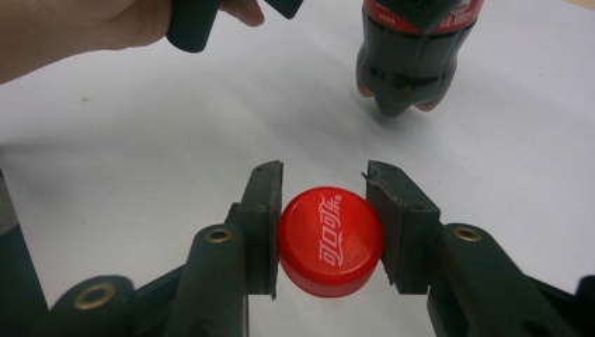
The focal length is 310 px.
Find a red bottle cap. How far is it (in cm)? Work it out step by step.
Position in the image: (331, 240)
Endpoints: (330, 187), (330, 296)
Size in pixels = 296 - 187 = 109 px
Physical size ≈ 3.0 cm
Depth = focal length · physical size / size in pixels = 310 · 3.0 / 109 = 8.5 cm
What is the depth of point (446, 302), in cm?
6.8
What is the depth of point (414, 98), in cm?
18.8
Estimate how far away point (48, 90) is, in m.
0.297
